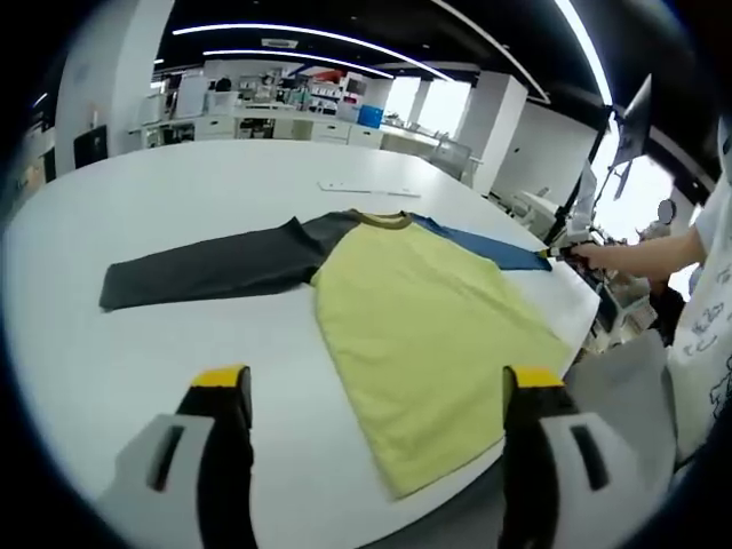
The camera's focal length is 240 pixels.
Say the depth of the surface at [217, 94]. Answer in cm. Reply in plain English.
The distance between the lens and the surface at [217, 94] is 139.2 centimetres.

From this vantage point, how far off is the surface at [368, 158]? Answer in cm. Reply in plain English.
The surface at [368, 158] sits 91.1 centimetres from the camera.

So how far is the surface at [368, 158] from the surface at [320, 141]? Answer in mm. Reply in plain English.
The surface at [320, 141] lies at a distance from the surface at [368, 158] of about 1603 millimetres.

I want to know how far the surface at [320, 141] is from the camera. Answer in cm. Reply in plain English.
In this image, the depth of the surface at [320, 141] is roughly 216.6 centimetres.

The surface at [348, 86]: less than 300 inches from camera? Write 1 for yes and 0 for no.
1

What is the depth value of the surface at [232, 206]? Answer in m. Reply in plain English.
The camera is separated from the surface at [232, 206] by 0.385 metres.

